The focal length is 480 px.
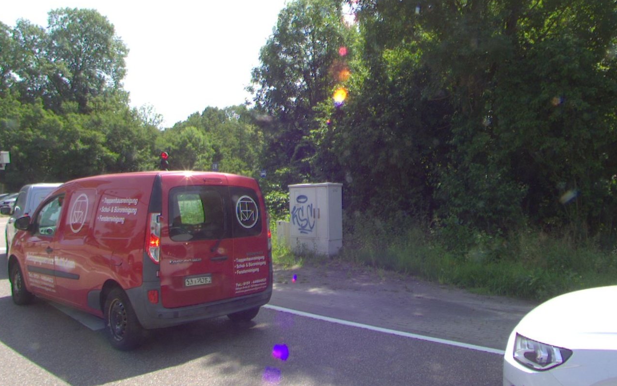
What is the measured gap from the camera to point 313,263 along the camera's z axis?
10.3 metres

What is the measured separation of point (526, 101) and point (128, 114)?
56.8m

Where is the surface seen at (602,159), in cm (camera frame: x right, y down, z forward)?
(743, -82, 1212)

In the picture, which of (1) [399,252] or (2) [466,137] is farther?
(2) [466,137]

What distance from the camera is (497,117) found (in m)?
12.6

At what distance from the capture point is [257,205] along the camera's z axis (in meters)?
5.46

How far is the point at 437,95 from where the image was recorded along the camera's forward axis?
12.9 m

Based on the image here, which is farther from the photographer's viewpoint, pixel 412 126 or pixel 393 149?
pixel 412 126

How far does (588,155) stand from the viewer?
10929 millimetres

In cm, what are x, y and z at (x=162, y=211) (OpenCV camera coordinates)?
(-141, 17, 458)

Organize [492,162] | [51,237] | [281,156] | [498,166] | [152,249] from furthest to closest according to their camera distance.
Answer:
[281,156] > [492,162] > [498,166] > [51,237] > [152,249]

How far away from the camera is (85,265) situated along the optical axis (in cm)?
525

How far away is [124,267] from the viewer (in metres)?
4.68

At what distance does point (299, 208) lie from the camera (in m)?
11.4

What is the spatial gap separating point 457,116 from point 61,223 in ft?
34.8

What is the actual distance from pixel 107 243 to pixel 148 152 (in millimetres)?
55695

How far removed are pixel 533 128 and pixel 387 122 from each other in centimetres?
368

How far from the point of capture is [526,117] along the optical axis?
10194mm

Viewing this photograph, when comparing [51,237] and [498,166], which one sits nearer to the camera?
[51,237]

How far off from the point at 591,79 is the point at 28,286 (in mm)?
11784

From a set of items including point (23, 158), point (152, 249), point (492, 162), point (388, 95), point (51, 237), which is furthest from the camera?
point (23, 158)

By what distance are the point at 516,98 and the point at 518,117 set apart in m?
0.52

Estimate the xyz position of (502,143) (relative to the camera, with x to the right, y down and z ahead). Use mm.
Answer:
(4494, -1093, 11094)
